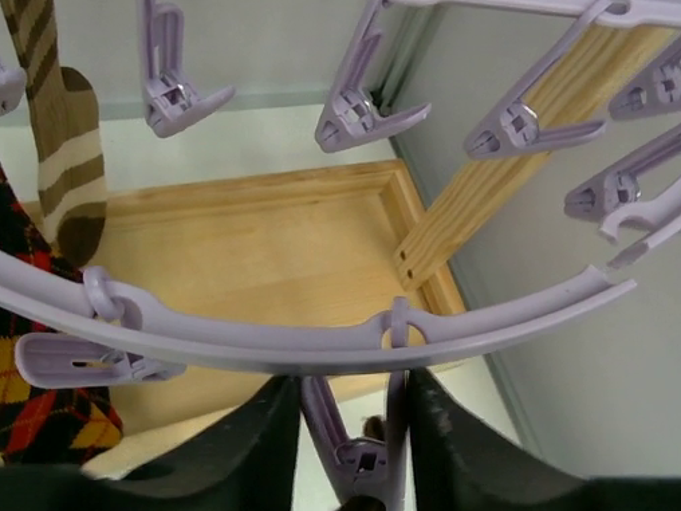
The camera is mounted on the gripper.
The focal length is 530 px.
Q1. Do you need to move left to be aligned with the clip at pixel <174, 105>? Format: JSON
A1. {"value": true}

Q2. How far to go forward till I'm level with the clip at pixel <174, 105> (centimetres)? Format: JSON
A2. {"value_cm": 8.7}

